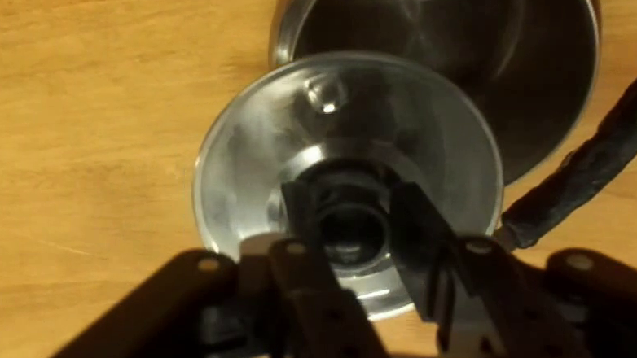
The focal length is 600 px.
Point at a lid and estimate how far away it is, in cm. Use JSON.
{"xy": [250, 146], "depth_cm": 18.0}
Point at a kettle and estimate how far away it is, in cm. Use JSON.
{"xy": [445, 2], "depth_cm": 23.9}
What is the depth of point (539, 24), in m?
0.220
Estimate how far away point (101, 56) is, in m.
0.279
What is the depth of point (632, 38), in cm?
24.6
